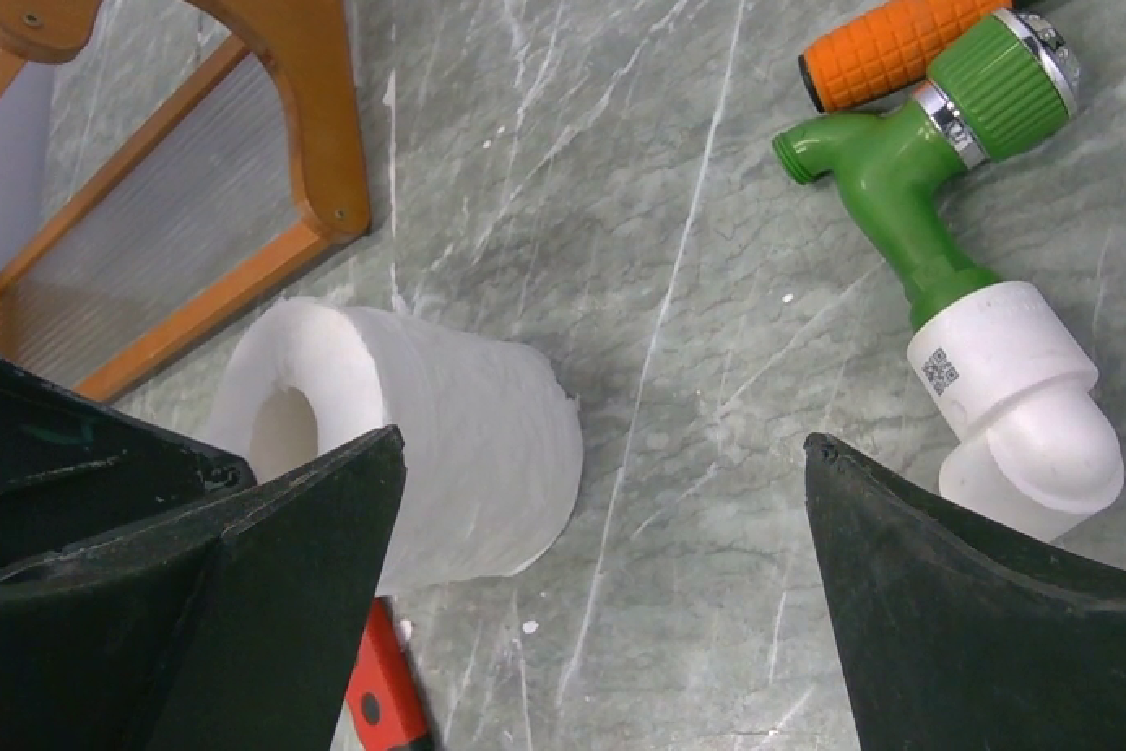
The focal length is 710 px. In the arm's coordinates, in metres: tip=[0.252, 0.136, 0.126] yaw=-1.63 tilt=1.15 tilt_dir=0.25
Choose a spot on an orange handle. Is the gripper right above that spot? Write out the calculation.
Orange handle: pixel (873, 56)
Going straight down, the gripper lands at: (800, 463)
Error right in the image: about 0.040 m
Error up in the image: about 0.128 m
Image right, in the arm's axes = (cos(yaw), sin(yaw)) = (cos(-1.63), sin(-1.63)) = (-0.059, -0.998)
Image up, in the arm's axes = (-sin(yaw), cos(yaw)) = (0.998, -0.059)
Move = error right * image right + error up * image up = 0.040 * (-0.059, -0.998) + 0.128 * (0.998, -0.059) = (0.125, -0.047) m
New position = tip + move = (0.252, 0.136) + (0.125, -0.047) = (0.377, 0.089) m
Length of the move = sqrt(0.125^2 + (-0.047)^2) = 0.134 m
Lined up (within 0.02 m)? 0.134 >= 0.02, so no
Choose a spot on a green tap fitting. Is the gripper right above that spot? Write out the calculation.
Green tap fitting: pixel (993, 101)
Going straight down, the gripper lands at: (800, 463)
Error right in the image: about 0.073 m
Error up in the image: about 0.098 m
Image right, in the arm's axes = (cos(yaw), sin(yaw)) = (cos(-1.63), sin(-1.63)) = (-0.059, -0.998)
Image up, in the arm's axes = (-sin(yaw), cos(yaw)) = (0.998, -0.059)
Move = error right * image right + error up * image up = 0.073 * (-0.059, -0.998) + 0.098 * (0.998, -0.059) = (0.093, -0.079) m
New position = tip + move = (0.252, 0.136) + (0.093, -0.079) = (0.345, 0.057) m
Length of the move = sqrt(0.093^2 + (-0.079)^2) = 0.122 m
Lined up (within 0.02 m)? 0.122 >= 0.02, so no
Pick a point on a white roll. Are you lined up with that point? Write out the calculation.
White roll: pixel (342, 369)
Going straight down, the gripper lands at: (800, 463)
Error right in the image: about -0.110 m
Error up in the image: about 0.028 m
Image right, in the arm's axes = (cos(yaw), sin(yaw)) = (cos(-1.63), sin(-1.63)) = (-0.059, -0.998)
Image up, in the arm's axes = (-sin(yaw), cos(yaw)) = (0.998, -0.059)
Move = error right * image right + error up * image up = -0.110 * (-0.059, -0.998) + 0.028 * (0.998, -0.059) = (0.034, 0.108) m
New position = tip + move = (0.252, 0.136) + (0.034, 0.108) = (0.286, 0.244) m
Length of the move = sqrt(0.034^2 + 0.108^2) = 0.113 m
Lined up (within 0.02 m)? 0.113 >= 0.02, so no
